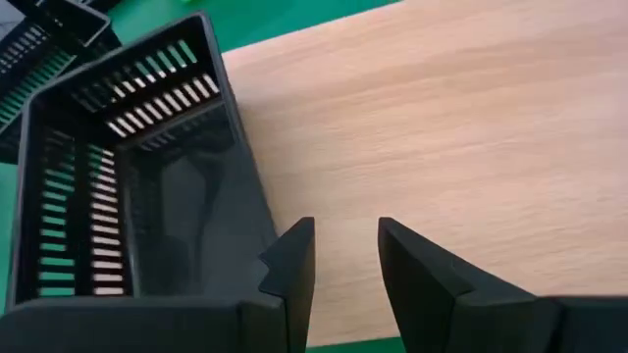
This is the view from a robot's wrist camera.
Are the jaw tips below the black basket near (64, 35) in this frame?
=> yes
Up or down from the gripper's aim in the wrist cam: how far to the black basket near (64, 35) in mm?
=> up: 74 mm
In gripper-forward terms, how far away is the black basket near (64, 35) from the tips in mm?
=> 136 mm
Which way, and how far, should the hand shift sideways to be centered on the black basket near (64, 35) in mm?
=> left: 181 mm
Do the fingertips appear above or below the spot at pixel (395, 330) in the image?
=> above
